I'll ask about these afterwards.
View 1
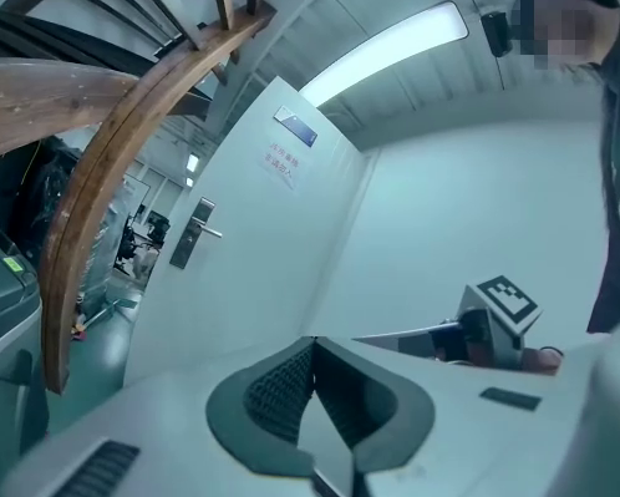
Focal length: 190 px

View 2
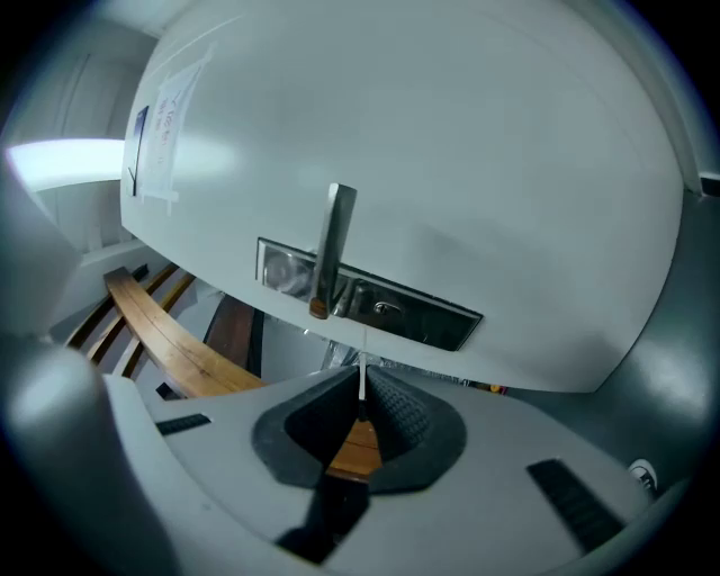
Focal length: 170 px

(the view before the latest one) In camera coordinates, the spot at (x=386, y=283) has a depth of 94 centimeters.
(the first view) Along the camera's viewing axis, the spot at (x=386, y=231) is 105 centimeters out.
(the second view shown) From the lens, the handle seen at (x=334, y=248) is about 14 centimeters away.
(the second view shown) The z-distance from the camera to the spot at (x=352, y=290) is 23 centimeters.
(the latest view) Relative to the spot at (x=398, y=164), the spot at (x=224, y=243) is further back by 8 centimeters.
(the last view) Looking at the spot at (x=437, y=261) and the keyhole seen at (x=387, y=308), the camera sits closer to the spot at (x=437, y=261).
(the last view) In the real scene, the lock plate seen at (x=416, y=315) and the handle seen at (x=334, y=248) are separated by 16 centimeters, point to point.
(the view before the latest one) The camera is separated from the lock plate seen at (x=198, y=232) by 81 centimeters.
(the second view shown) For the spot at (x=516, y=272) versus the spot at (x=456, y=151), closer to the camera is the spot at (x=456, y=151).
